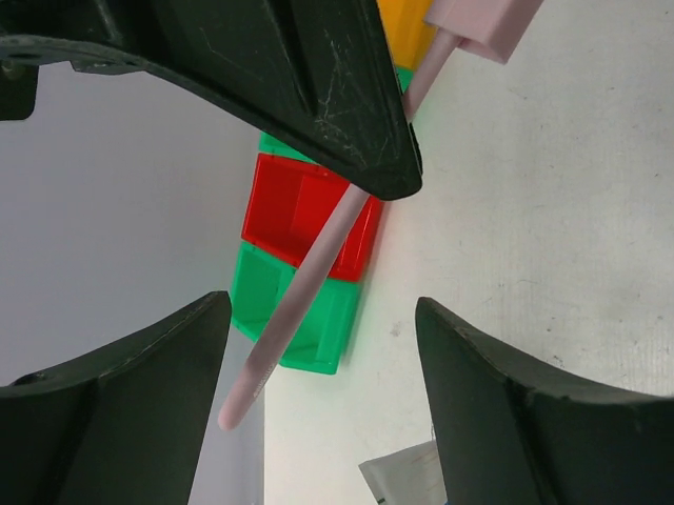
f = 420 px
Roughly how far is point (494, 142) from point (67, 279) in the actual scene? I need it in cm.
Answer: Around 51.3 centimetres.
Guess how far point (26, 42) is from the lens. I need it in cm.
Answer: I'd estimate 10.2 centimetres.
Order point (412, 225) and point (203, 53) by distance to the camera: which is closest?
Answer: Point (203, 53) sits closer.
